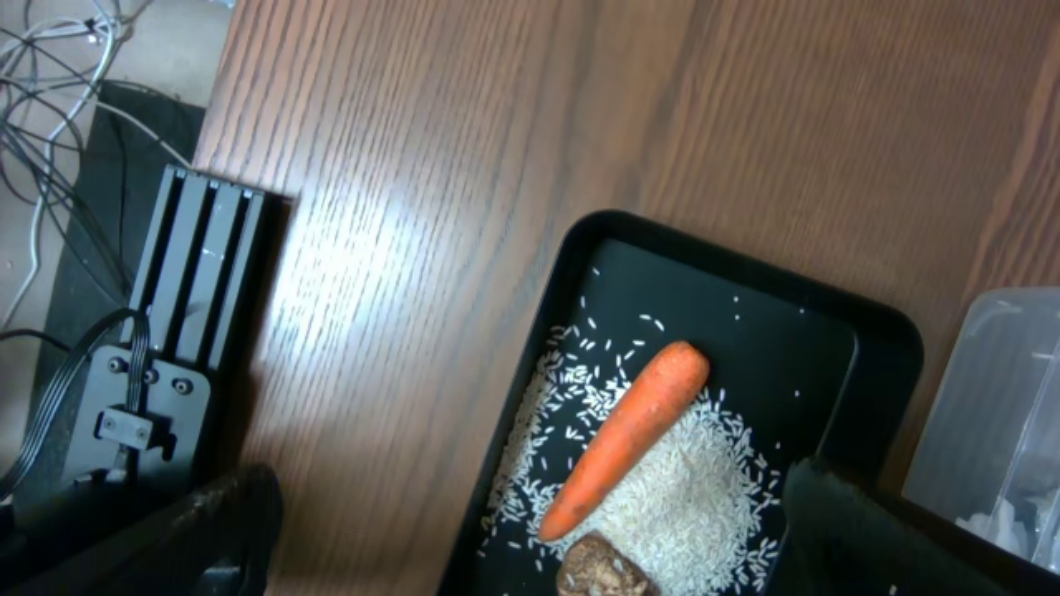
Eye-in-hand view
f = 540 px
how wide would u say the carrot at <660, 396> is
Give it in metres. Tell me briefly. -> The span of the carrot at <660, 396> from edge to edge is 0.026 metres.
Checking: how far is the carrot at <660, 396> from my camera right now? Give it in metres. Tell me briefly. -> From the lens, the carrot at <660, 396> is about 0.277 metres away.
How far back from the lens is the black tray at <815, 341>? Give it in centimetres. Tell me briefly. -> The z-distance from the camera to the black tray at <815, 341> is 29.8 centimetres.
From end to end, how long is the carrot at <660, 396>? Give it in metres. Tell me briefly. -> The real-world length of the carrot at <660, 396> comes to approximately 0.133 metres.
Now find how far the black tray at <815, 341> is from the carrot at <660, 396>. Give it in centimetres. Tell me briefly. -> Straight-line distance, the carrot at <660, 396> to the black tray at <815, 341>: 9.8 centimetres.
